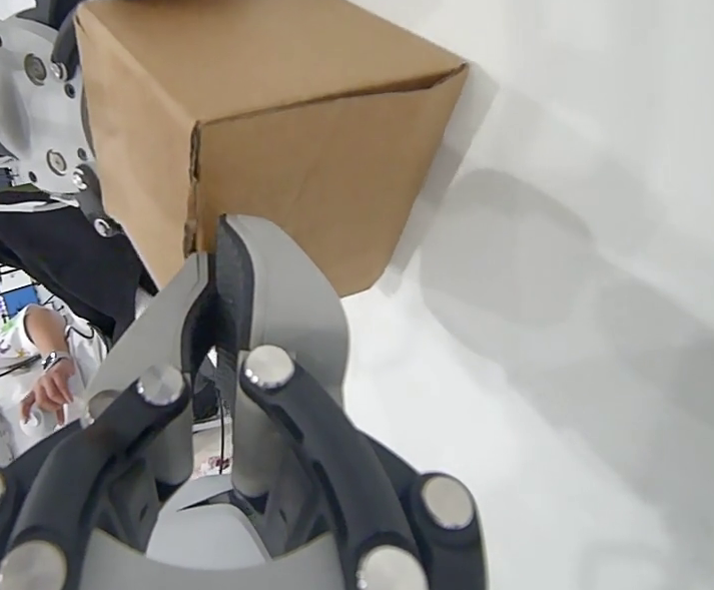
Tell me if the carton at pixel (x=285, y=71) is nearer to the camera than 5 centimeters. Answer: no
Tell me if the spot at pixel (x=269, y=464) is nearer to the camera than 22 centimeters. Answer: yes
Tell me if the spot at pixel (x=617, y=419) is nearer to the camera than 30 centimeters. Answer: yes
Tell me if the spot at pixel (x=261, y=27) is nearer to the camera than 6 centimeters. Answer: no
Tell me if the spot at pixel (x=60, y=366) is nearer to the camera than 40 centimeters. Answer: no
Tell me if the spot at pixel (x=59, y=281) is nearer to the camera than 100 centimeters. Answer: yes
